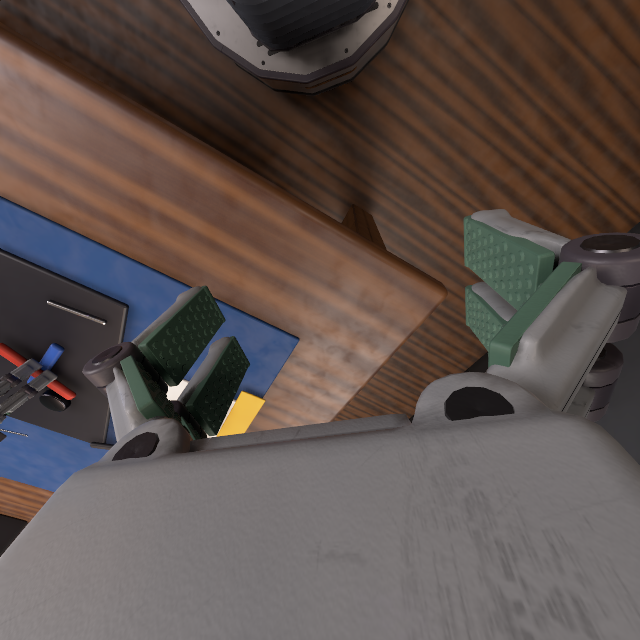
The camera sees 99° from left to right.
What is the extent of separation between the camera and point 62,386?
524 mm

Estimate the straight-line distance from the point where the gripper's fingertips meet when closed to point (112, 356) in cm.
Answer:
8.7

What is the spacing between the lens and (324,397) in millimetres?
540

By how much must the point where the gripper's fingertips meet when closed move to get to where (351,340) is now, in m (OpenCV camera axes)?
(0.045, 0.042, 0.333)

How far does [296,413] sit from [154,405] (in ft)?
1.769

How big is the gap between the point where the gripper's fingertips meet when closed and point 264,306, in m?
0.324

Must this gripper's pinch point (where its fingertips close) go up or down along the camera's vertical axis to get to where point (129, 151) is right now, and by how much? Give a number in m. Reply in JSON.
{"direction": "up", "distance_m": 0.199}

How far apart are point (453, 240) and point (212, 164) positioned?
1002 millimetres

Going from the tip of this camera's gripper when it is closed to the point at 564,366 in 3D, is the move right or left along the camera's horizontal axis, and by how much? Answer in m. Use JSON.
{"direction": "right", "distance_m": 0.032}

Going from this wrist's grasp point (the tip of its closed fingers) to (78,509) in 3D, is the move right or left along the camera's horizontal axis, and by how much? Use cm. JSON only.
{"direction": "left", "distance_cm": 4.3}

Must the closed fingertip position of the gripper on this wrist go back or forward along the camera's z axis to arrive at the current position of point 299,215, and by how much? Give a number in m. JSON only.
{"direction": "forward", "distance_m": 0.231}

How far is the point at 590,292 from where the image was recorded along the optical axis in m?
0.055

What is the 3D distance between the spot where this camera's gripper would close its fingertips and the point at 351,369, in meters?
0.383

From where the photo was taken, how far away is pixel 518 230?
7.9cm

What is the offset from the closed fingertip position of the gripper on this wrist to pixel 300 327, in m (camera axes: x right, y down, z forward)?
(-0.040, 0.020, 0.326)

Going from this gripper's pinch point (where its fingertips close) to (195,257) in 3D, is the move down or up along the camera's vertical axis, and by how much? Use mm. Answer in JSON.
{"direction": "up", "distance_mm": 84}

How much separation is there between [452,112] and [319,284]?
871mm

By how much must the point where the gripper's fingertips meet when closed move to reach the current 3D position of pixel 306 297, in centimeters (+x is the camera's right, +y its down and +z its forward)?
(-2.9, -2.7, 29.5)

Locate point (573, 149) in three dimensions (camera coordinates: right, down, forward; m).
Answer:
(0.834, -0.561, 0.897)

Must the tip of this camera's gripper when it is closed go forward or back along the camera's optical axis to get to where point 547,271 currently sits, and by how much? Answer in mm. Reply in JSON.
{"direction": "back", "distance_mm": 61}
